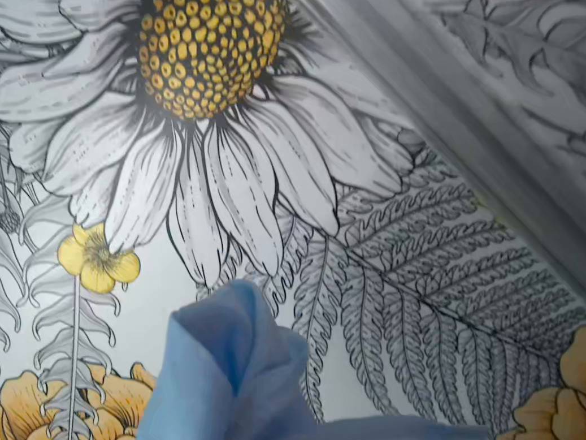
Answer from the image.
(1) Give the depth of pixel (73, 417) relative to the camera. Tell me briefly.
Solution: Roughly 308 millimetres.
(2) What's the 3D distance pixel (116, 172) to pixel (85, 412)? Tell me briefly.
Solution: Best guess: 211 millimetres.
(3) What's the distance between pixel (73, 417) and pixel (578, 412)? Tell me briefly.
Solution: My estimate is 432 millimetres.
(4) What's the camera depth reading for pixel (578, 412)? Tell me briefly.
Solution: Depth: 358 millimetres.
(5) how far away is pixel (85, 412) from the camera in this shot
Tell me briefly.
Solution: Roughly 308 millimetres.
